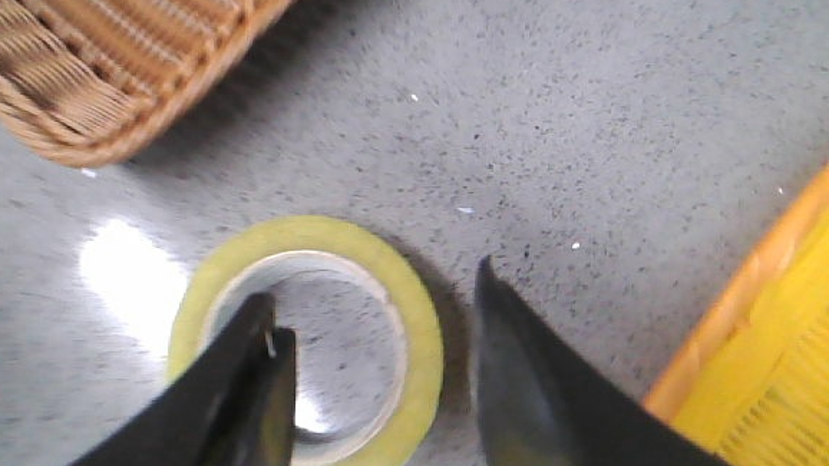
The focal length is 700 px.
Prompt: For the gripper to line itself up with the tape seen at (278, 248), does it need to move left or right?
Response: left

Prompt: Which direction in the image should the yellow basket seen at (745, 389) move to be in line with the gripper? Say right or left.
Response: left

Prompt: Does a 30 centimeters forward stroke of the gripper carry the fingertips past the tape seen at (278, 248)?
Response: yes

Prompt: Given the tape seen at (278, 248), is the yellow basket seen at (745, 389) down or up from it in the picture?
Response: down

